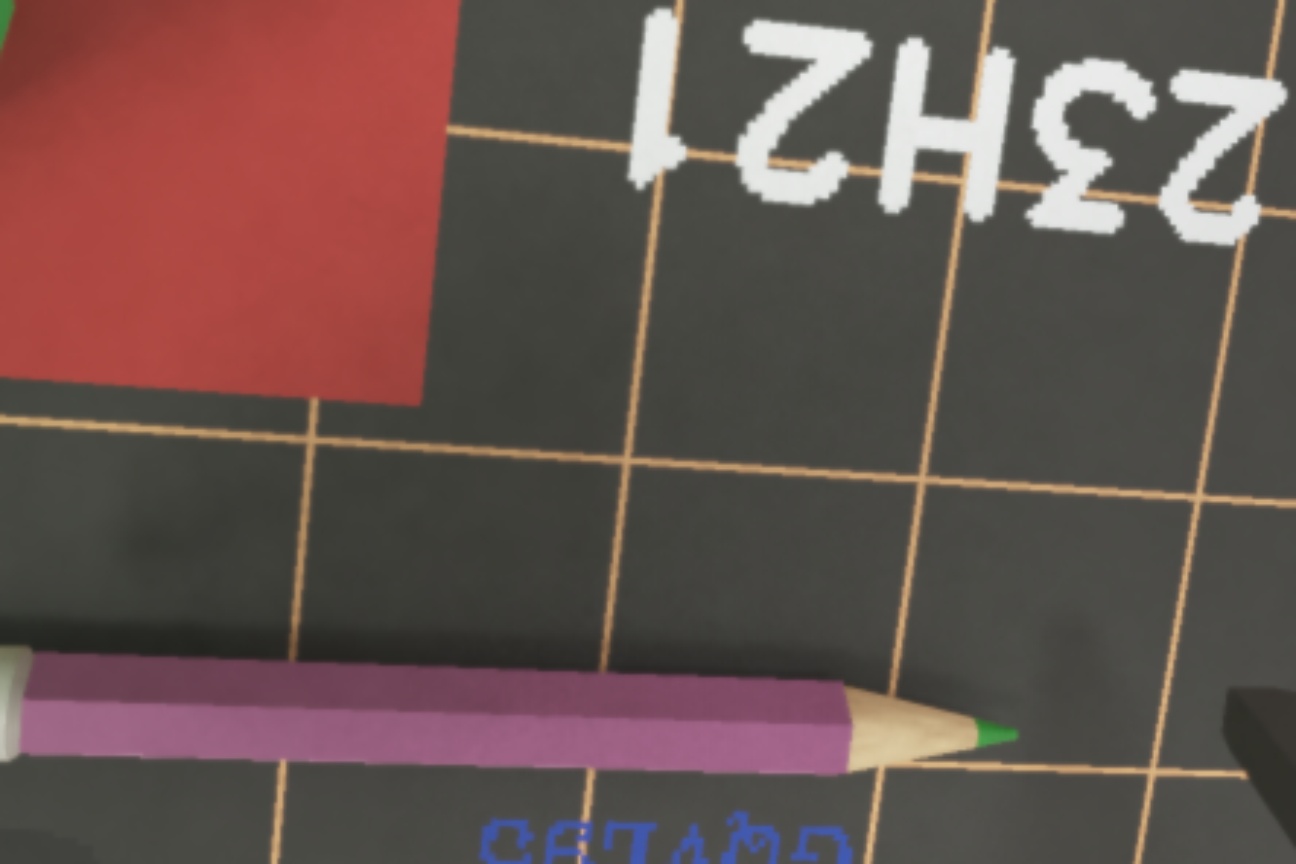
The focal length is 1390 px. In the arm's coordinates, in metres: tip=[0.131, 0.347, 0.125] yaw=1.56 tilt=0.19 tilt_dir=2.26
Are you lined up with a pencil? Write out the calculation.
Pencil: pixel (433, 713)
Where the gripper would land: (555, 565)
Offset right in the image ≈ -0.011 m
Offset up in the image ≈ -0.008 m
Image right, in the arm's axes = (cos(yaw), sin(yaw)) = (cos(1.56), sin(1.56)) = (0.011, 1.000)
Image up, in the arm's axes = (-sin(yaw), cos(yaw)) = (-1.000, 0.011)
Move = offset right × image right + offset up × image up = -0.011 × (0.011, 1.000) + (-0.008) × (-1.000, 0.011) = (0.008, -0.011) m
Goal = tip + move = (0.131, 0.347) + (0.008, -0.011) = (0.139, 0.336) m
Distance to move = √(0.008² + (-0.011)²) = 0.014 m
Lined up (within 0.02 m)? 0.014 < 0.02, so yes
